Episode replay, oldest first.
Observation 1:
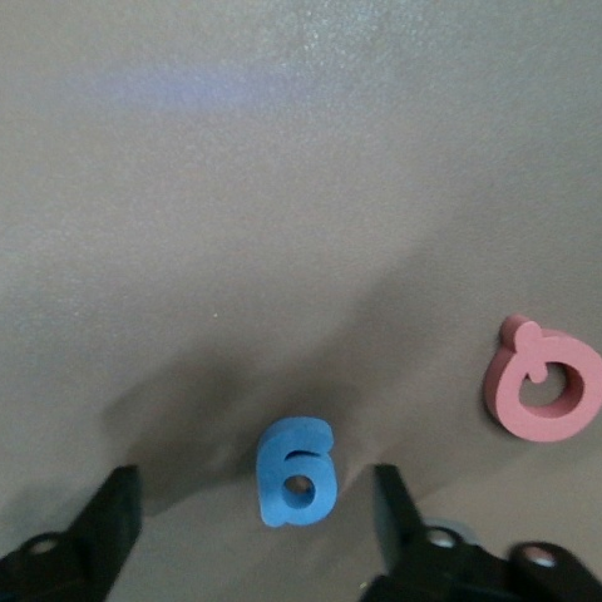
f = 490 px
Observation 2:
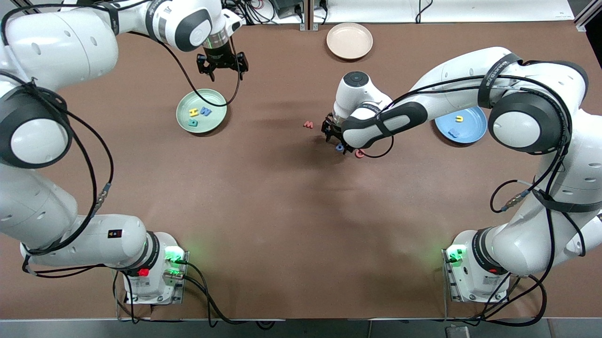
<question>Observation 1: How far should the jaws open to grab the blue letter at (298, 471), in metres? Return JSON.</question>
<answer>{"answer_m": 0.023}</answer>
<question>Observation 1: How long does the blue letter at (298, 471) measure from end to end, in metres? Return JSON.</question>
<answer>{"answer_m": 0.034}</answer>
